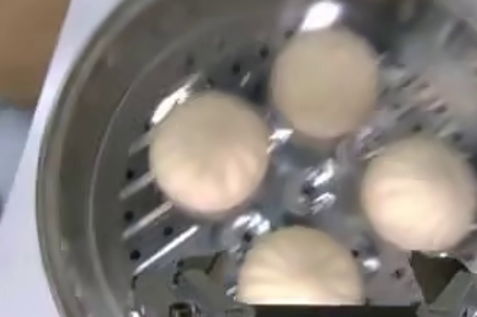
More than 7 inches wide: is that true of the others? nope
